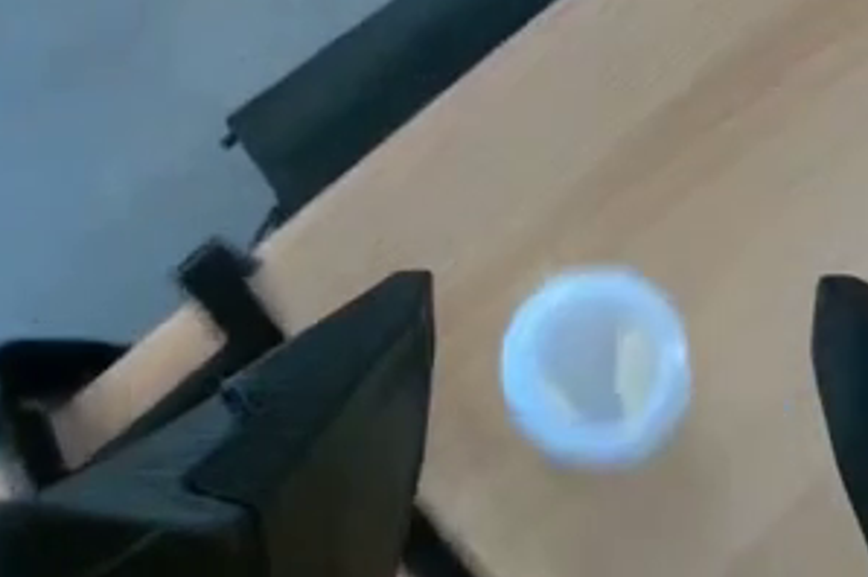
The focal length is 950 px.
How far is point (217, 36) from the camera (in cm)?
126.0
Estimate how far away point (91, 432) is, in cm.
33.9
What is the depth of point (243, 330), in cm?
18.3
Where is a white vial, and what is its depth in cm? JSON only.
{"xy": [592, 356], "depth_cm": 20.8}
